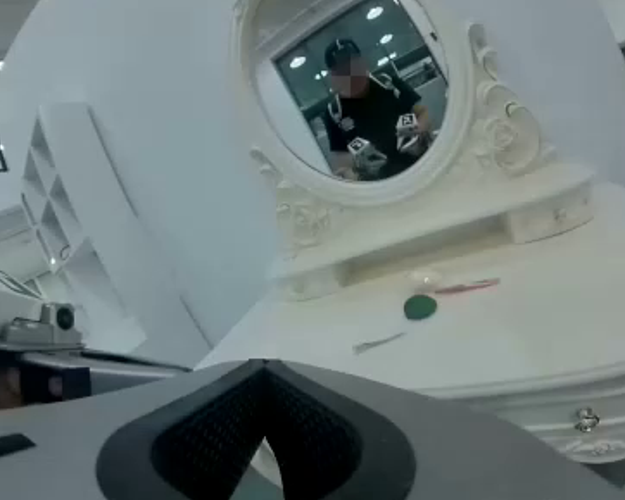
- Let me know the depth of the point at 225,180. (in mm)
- Its depth is about 790 mm.
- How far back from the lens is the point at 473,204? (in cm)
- I'd say 50.1 cm.
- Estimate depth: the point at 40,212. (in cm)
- Depth: 102.3 cm.
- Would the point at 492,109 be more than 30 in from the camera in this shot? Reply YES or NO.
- NO
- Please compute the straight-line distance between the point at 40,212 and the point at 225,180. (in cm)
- Just about 130.8 cm.
